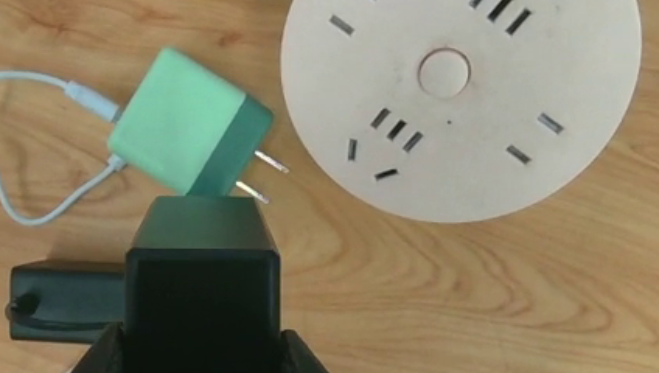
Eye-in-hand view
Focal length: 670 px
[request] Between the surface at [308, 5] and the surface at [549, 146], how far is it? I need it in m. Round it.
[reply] It's about 0.08 meters.
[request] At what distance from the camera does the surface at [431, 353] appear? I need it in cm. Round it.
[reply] About 26 centimeters.
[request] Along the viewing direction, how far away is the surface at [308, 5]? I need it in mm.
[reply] The camera is 210 millimeters from the surface at [308, 5].
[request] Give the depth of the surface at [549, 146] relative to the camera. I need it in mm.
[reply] I'd say 212 millimeters.
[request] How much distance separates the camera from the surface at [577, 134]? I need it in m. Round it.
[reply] Estimated at 0.21 meters.
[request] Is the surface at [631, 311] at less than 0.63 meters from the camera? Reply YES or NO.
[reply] YES
